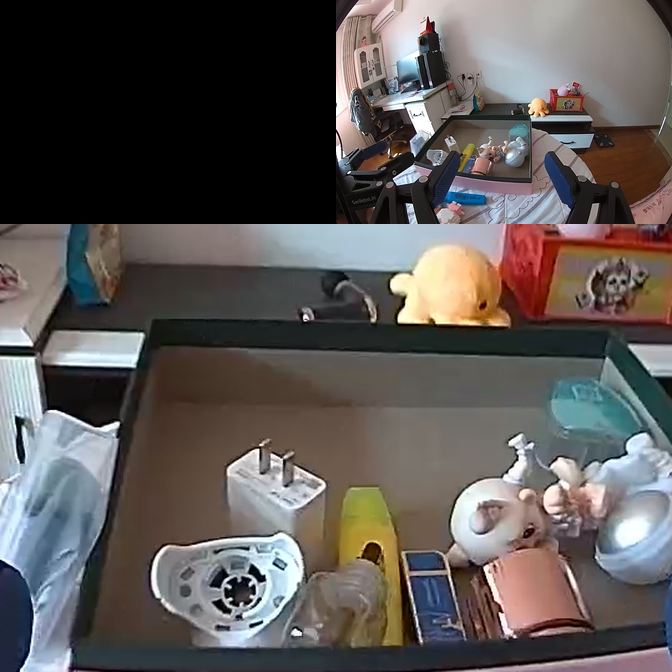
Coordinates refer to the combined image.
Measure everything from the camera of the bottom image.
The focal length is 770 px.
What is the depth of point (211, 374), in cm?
43.2
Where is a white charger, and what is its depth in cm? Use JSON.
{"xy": [276, 489], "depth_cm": 30.5}
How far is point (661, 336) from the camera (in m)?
1.31
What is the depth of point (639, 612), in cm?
31.1
